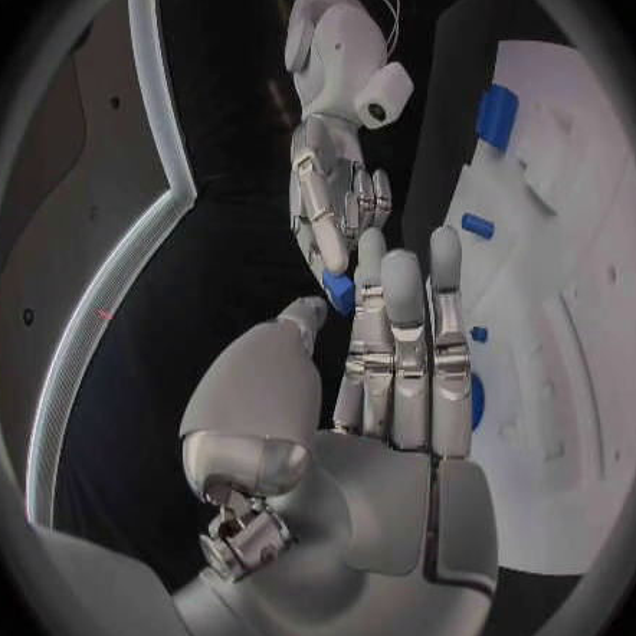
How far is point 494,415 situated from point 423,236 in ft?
1.303

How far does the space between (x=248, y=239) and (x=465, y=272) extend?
1.198 m

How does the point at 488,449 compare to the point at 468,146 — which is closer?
the point at 488,449

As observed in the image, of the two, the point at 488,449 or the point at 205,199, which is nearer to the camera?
the point at 488,449

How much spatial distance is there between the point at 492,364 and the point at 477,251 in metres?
0.110

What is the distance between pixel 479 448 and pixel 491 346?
8.9 centimetres

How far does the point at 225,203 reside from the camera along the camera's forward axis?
4.477ft

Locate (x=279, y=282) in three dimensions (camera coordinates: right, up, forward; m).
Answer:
(-0.198, 0.146, 1.001)

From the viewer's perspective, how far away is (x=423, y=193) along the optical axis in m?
0.433

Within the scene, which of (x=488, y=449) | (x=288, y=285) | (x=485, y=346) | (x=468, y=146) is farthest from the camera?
(x=288, y=285)

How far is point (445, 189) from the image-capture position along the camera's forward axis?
0.305 meters

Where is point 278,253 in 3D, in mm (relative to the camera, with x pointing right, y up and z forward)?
(-229, 294, 1095)

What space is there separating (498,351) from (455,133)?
0.326m

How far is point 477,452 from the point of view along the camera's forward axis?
150mm

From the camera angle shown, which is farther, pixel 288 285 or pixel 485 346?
pixel 288 285

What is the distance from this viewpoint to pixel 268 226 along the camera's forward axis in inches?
47.73

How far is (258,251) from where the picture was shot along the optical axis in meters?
1.117

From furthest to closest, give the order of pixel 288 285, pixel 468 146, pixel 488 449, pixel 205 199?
pixel 205 199 > pixel 288 285 > pixel 468 146 > pixel 488 449

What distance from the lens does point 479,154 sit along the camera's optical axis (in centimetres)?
17.0

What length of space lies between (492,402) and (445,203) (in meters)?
0.305

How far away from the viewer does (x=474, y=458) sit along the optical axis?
153 mm

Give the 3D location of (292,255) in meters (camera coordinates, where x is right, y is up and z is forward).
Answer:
(-0.144, 0.283, 1.086)

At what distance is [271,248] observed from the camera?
112.1 centimetres
